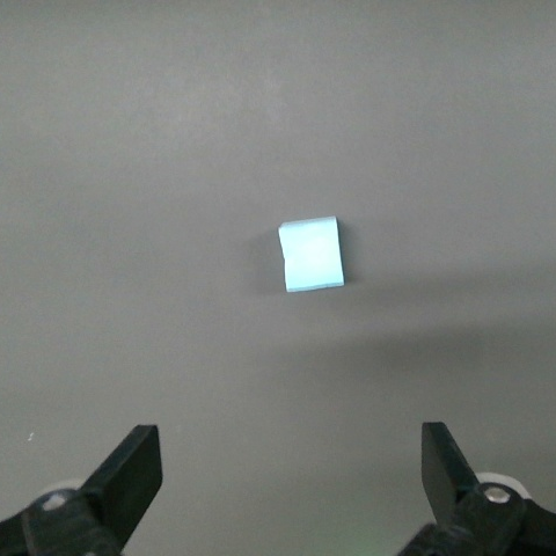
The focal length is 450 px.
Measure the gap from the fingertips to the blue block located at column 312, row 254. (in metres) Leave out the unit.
0.296
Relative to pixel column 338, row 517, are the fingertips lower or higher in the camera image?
higher
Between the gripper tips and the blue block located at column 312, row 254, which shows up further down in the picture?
the gripper tips
